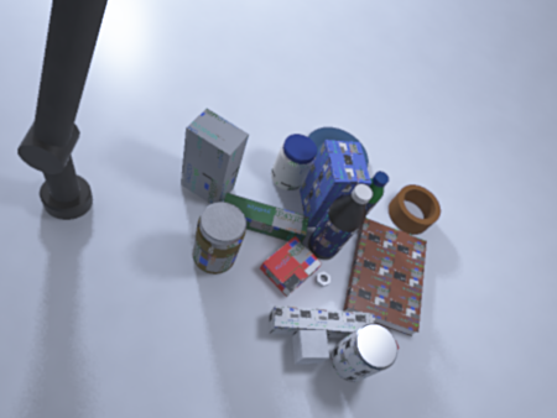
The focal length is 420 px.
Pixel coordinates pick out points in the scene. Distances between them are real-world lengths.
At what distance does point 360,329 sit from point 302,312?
10.8cm

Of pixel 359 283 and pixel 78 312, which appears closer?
pixel 78 312

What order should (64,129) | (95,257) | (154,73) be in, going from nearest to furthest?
1. (64,129)
2. (95,257)
3. (154,73)

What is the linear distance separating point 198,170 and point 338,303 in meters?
0.362

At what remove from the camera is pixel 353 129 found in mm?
1058

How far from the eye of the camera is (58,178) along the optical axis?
671 mm

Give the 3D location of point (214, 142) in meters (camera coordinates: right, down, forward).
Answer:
(-0.105, -0.109, 0.709)

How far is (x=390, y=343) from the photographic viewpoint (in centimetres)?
65.6

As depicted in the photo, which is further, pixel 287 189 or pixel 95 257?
pixel 287 189

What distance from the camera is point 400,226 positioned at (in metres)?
0.920

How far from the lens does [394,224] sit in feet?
3.051

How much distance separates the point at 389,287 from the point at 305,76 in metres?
0.601

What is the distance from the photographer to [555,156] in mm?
1215

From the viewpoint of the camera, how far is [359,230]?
88.9cm

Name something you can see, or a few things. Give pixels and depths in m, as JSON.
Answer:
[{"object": "box", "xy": [332, 177], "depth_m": 0.746}, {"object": "book", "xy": [388, 276], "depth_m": 0.823}, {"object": "jar", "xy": [218, 238], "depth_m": 0.658}]

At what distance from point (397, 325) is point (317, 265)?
0.189m

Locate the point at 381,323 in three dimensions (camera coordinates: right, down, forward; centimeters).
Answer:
(19.7, 21.8, 78.8)

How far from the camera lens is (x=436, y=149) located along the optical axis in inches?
43.29
